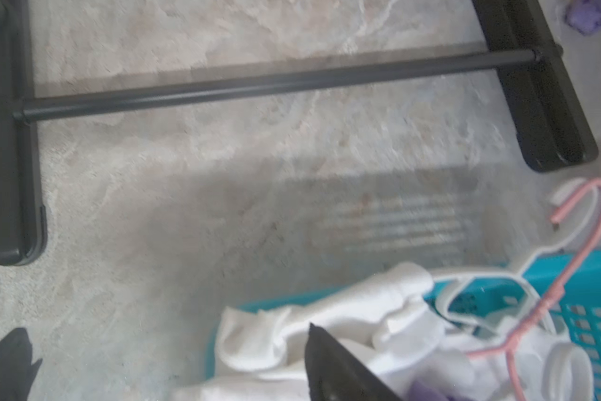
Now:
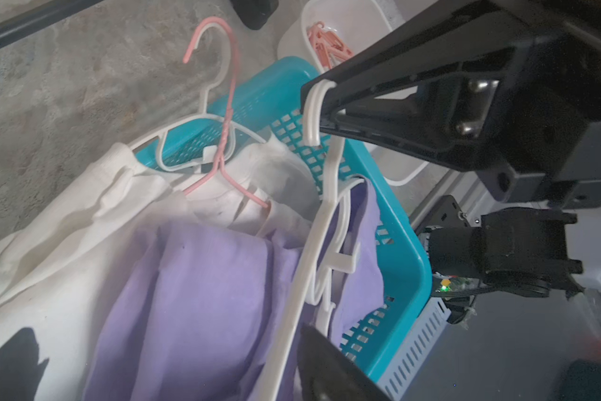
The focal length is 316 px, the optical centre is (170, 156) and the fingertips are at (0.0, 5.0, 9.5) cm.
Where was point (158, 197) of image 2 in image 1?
[439, 348]
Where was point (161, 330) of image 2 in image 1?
out of view
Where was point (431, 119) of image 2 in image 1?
out of view
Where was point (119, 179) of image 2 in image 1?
[411, 307]
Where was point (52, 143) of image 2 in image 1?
[276, 198]
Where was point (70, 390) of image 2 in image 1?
out of view
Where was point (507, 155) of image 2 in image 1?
out of view
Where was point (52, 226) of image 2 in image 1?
[328, 321]
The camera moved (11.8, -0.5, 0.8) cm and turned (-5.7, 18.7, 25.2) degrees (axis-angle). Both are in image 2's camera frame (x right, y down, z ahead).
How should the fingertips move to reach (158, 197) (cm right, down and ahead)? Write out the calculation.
Same point in image 1: (439, 348)
Lens distortion: small
Corrected for the turn = (439, 348) rotated by (5.7, -18.7, -25.2) degrees = (327, 194)
Parallax in x = 327 − 158 = 169 px
Pixels from centre = 327 − 170 = 157 px
Depth = (focal length × move right − pixels from centre × move ahead) / parallax = (316 × 11.8 − 157 × 0.8) / 169 = (3728.8 − 125.6) / 169 = 3603.2 / 169 = 21.3 cm
Right of the camera ≈ -0.9 cm
Down from the camera ≈ 2.6 cm
Offset = (right, down, depth) − fingertips = (-0.9, 2.6, 21.3) − (0.0, 5.0, 9.5) = (-0.9, -2.4, 11.8) cm
Would the fingertips close on that exact spot? no
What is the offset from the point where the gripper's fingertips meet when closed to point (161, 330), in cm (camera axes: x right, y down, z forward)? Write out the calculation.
Same point in image 1: out of view, so can't triangulate
Depth by eye ≈ 15.7 cm
Right of the camera ≈ -0.4 cm
Down from the camera ≈ 8.1 cm
Offset = (right, down, depth) − fingertips = (-0.4, 8.1, 15.7) − (0.0, 5.0, 9.5) = (-0.4, 3.1, 6.2) cm
Would the fingertips close on that exact spot? no
